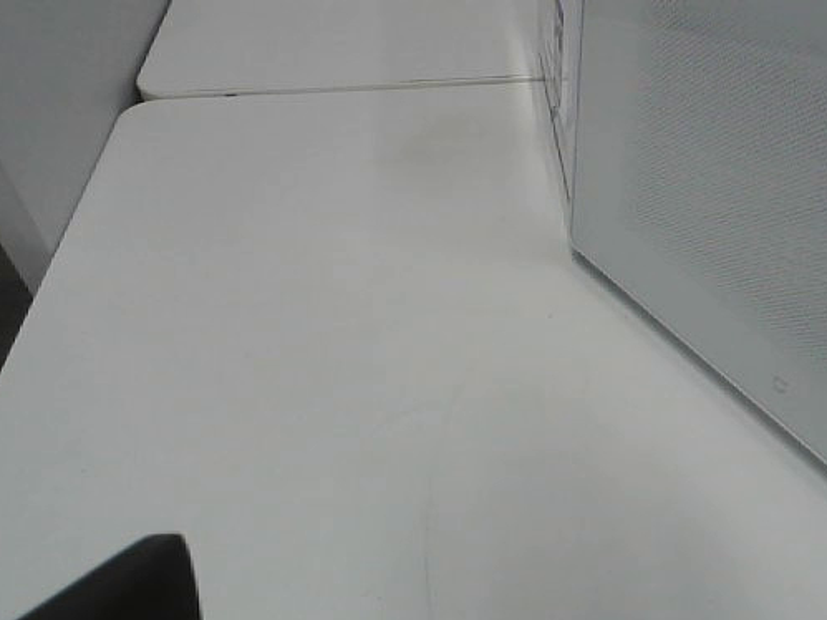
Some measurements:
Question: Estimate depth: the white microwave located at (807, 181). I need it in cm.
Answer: ~35.9 cm

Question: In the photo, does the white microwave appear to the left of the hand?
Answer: no

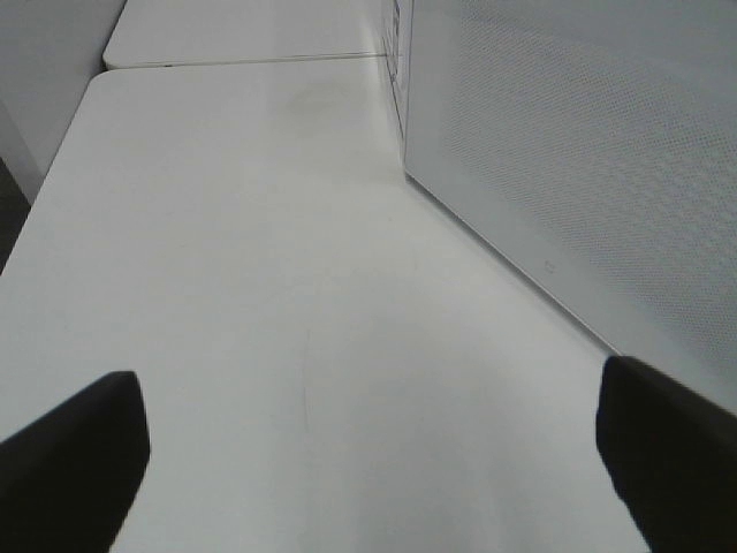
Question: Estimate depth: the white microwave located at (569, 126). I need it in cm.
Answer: ~35.9 cm

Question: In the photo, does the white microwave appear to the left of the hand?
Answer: no

